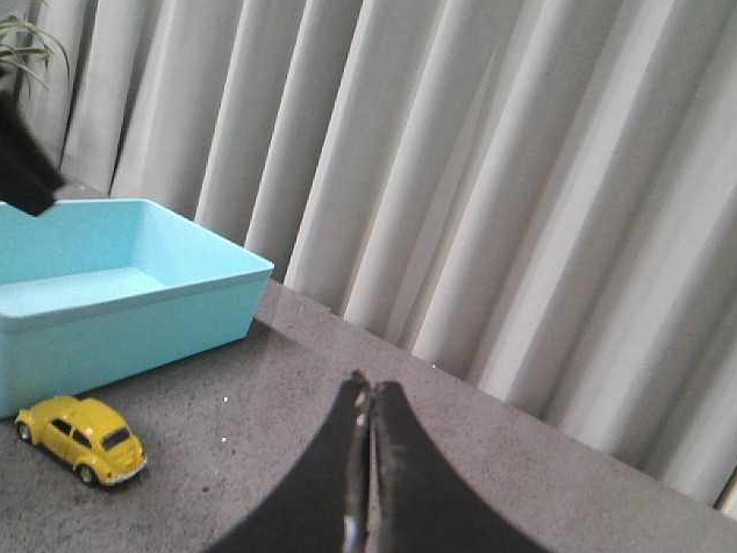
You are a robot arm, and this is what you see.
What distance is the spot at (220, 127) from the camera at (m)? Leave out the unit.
0.921

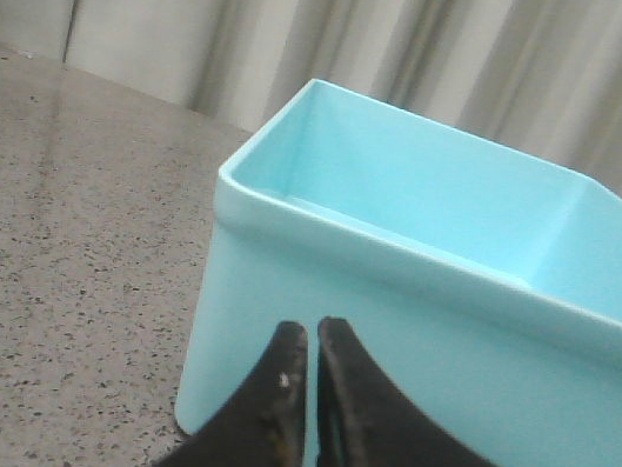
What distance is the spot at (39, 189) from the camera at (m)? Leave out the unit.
0.350

